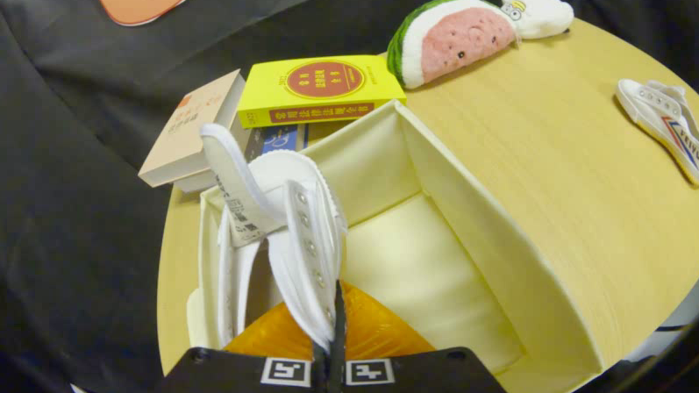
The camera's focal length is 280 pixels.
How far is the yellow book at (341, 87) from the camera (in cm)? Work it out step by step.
Real size ≈ 26.1 cm
Opposite edges: (241, 96), (398, 83)
Apparent size = √((398 − 241)² + (96 − 83)²) = 158 px
Depth = focal length × real size ÷ apparent size = 280 × 26.1 ÷ 158 = 46.3 cm
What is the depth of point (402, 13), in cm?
65.4
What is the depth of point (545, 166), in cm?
29.1
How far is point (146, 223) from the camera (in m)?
0.67
